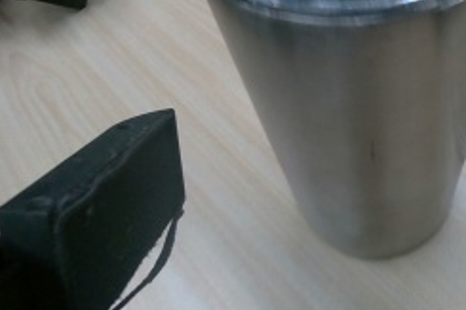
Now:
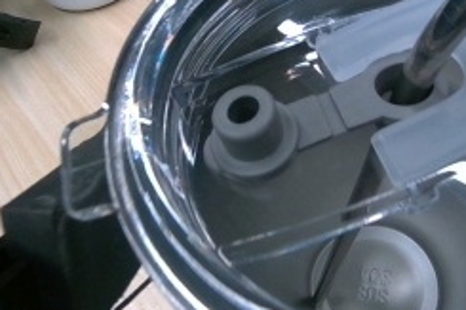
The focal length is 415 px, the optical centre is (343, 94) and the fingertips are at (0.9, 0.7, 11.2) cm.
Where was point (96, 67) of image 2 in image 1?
[139, 20]
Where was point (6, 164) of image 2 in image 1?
[72, 96]
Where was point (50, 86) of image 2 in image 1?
[103, 37]
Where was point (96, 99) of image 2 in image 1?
[141, 47]
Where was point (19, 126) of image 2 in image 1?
[80, 67]
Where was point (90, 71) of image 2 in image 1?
[135, 24]
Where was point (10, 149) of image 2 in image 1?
[74, 84]
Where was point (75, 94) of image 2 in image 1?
[124, 42]
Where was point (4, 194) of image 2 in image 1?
[73, 119]
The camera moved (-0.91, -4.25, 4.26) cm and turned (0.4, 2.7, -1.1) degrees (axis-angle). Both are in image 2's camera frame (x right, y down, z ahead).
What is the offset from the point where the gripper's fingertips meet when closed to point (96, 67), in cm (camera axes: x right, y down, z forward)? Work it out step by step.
In image 1: (139, 20)
Lens distortion: small
Without the rotation = (139, 20) rotated by (-0.4, -2.7, 1.1) degrees = (116, 17)
Shift in y = 17 − 67 = -50 px
Pixels from centre = 17 − 94 = -77 px
Depth = (focal length × move down − pixels from centre × move ahead) / shift = (415 × (-4.25) − (-77) × 4.26) / (-50) = (-1763.75 − (-328.02)) / (-50) = -1435.73 / (-50) = 28.7 cm
Right of the camera ≈ -17.3 cm
Down from the camera ≈ -1.9 cm
Offset = (right, down, depth) − fingertips = (-17.3, -1.9, 28.7) − (0.9, 0.7, 11.2) = (-18.2, -2.6, 17.5) cm
Is that point where the fingertips would close? no
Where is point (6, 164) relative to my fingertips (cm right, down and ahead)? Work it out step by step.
In image 1: (72, 96)
Lens distortion: small
Without the rotation = (72, 96) rotated by (-0.4, -2.7, 1.1) degrees = (43, 93)
Shift in y = 93 − 164 = -71 px
Pixels from centre = 93 − 94 = -1 px
Depth = (focal length × move down − pixels from centre × move ahead) / shift = (415 × (-4.25) − (-1) × 4.26) / (-71) = (-1763.75 − (-4.26)) / (-71) = -1759.49 / (-71) = 24.8 cm
Right of the camera ≈ -20.4 cm
Down from the camera ≈ 4.2 cm
Offset = (right, down, depth) − fingertips = (-20.4, 4.2, 24.8) − (0.9, 0.7, 11.2) = (-21.3, 3.5, 13.6) cm
Is that point where the fingertips would close? no
